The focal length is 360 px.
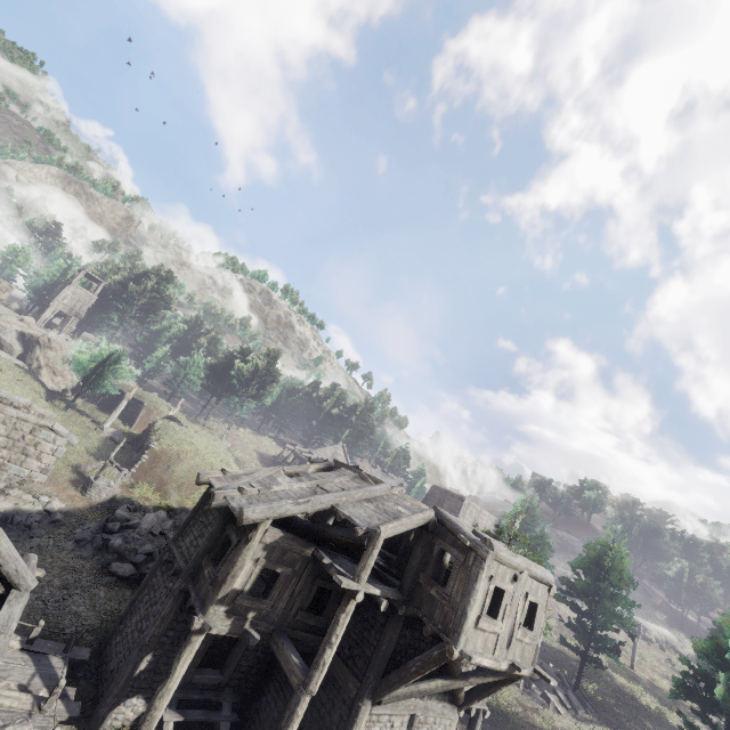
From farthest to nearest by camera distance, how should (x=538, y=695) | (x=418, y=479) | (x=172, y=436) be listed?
(x=418, y=479) → (x=172, y=436) → (x=538, y=695)

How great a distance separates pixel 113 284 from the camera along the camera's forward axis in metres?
59.8

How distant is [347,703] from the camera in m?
11.3

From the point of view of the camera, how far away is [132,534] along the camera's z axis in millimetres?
19375

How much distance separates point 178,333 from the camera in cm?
6266

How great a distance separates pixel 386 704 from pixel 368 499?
5.96m

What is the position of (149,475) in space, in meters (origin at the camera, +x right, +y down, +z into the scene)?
(-15.34, 7.85, 26.05)

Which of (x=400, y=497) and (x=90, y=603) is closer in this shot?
(x=400, y=497)

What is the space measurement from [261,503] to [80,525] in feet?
46.8

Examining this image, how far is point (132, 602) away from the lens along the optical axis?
13.9 m

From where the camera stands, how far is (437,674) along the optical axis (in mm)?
12938

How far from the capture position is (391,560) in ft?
59.9

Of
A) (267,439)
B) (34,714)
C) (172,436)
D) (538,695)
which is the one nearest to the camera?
(34,714)

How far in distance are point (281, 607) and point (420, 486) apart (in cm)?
6379

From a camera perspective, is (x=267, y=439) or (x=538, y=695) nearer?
(x=538, y=695)

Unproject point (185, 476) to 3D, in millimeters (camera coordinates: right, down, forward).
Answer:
(-13366, 8274, 27156)

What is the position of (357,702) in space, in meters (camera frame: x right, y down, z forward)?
(-0.22, 10.22, 11.06)

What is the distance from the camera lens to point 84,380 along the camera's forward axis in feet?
111

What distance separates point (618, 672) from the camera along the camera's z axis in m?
33.0

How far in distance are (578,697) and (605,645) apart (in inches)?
154

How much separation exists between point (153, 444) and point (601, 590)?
34.1m

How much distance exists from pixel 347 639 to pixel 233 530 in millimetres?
5428
